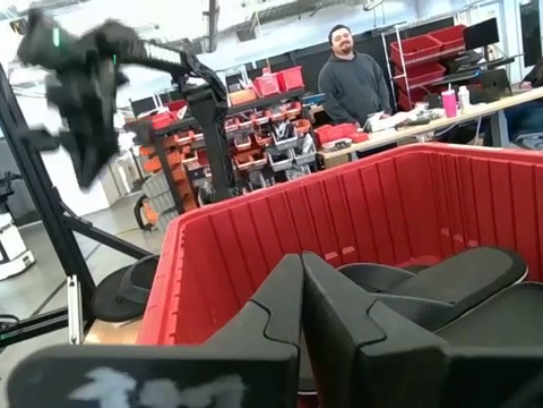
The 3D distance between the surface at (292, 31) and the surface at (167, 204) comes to 3.11 m.
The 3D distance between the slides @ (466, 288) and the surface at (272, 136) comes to 2.03 m.
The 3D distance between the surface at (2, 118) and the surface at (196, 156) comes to 1.77 m.
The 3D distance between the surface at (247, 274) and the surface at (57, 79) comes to 0.39 m.
